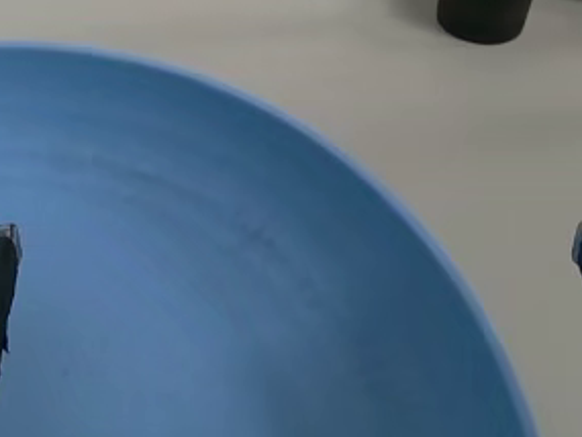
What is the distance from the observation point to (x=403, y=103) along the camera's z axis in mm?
200

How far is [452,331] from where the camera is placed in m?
0.135

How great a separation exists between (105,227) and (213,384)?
0.042 meters

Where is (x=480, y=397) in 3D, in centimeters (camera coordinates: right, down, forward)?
(2.9, 2.7, 12.9)

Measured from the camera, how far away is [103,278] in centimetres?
15.6

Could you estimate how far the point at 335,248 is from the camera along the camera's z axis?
15.2 cm

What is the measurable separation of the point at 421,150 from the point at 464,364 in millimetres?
70

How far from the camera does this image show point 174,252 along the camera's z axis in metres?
0.159

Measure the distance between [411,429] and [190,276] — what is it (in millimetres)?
50

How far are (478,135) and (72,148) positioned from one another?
9.4 centimetres

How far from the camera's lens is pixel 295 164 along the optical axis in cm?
16.0

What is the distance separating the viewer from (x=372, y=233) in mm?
149

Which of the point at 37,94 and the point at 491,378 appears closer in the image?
the point at 491,378

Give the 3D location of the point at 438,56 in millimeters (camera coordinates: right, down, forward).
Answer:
(38, -42, 212)

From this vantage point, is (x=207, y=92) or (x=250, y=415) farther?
(x=207, y=92)

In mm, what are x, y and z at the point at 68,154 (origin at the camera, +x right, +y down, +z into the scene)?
(-48, -14, 171)

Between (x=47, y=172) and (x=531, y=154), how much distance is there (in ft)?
0.358

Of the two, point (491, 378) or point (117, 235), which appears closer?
point (491, 378)

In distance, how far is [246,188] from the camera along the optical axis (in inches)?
6.43

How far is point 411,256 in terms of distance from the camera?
14.3 cm
